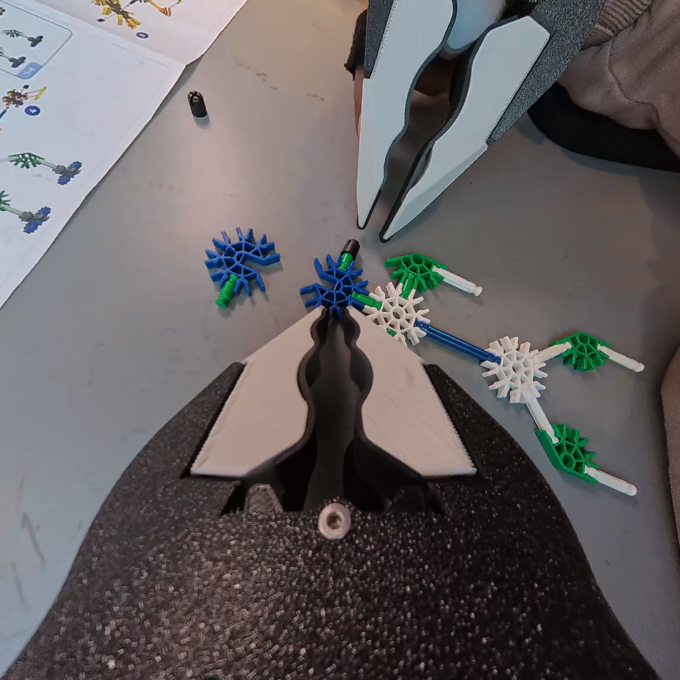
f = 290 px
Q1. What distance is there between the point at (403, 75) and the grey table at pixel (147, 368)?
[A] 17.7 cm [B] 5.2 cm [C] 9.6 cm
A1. A

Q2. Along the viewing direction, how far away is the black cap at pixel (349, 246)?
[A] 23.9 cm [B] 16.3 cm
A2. B

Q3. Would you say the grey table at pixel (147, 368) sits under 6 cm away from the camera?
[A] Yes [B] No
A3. B

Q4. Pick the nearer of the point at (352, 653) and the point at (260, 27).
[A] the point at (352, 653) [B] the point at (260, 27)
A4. A

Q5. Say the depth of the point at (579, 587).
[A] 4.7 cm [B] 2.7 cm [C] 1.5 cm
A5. A

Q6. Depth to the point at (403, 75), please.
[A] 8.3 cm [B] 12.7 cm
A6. B

